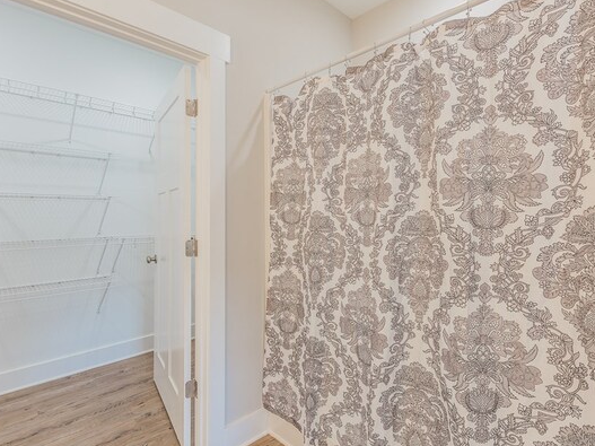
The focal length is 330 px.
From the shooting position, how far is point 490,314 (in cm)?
97

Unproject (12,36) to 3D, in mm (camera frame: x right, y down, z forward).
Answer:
(-1913, -1252, 2155)

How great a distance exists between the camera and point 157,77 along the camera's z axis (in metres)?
2.82

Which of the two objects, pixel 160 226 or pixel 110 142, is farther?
pixel 110 142

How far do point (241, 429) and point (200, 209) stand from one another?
112cm

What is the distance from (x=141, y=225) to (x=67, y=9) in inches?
75.3

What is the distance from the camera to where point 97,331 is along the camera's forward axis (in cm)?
256

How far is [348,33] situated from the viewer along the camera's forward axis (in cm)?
229

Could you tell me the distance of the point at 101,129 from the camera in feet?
8.32

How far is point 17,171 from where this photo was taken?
2.18m

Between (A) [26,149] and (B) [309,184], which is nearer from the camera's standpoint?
(B) [309,184]

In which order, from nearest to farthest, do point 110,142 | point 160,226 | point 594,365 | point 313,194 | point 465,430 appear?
point 594,365
point 465,430
point 313,194
point 160,226
point 110,142

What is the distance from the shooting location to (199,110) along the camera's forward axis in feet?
5.01

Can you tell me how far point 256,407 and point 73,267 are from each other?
1.75m

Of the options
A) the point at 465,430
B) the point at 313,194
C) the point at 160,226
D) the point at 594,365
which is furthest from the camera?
the point at 160,226

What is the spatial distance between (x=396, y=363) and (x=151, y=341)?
239cm

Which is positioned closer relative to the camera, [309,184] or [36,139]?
[309,184]

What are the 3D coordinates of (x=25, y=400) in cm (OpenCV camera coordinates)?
(-173, 113, 206)

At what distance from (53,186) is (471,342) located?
8.90 feet

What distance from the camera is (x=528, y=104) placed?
0.89m

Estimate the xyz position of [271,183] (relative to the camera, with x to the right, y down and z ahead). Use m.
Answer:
(-0.13, -0.20, 1.68)

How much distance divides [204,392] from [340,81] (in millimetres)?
1516

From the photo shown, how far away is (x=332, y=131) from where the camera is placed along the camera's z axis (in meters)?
1.41
